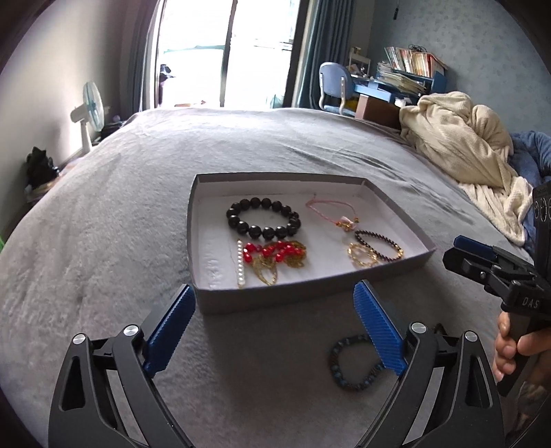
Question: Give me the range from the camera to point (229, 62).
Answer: about 191.6 cm

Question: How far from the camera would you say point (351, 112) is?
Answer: about 123.6 cm

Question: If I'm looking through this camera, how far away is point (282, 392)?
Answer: about 11.5 cm

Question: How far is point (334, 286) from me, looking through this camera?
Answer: about 17.6 cm

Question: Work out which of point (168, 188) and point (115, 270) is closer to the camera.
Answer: point (115, 270)

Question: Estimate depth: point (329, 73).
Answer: about 117.1 cm

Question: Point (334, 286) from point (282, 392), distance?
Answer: about 9.9 cm

